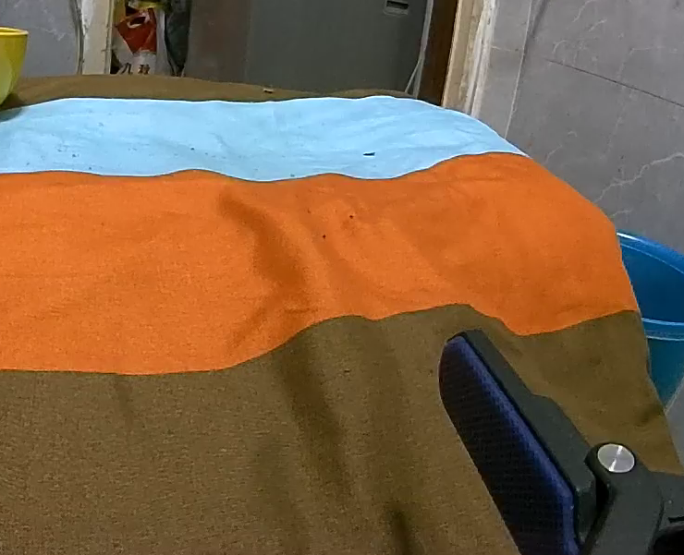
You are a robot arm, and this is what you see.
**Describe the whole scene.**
A cloth with brown, orange and light blue stripes covers a surface that fills most of the view, and part of a yellow bowl-like object shows at the left edge. A dark gripper finger with a blue edge reaches in at the lower right, near a blue tub. Behind are grey marbled walls and a doorway with a grey panel and a red and white bag.

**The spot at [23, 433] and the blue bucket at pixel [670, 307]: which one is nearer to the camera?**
the spot at [23, 433]

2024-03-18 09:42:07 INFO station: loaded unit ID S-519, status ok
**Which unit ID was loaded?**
The loaded unit ID was S-519.

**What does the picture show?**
A surface covered with a striped cloth, with a gripper's finger reaching in from the lower right.

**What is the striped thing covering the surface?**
A cloth

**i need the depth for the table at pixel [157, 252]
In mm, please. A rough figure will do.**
224 mm

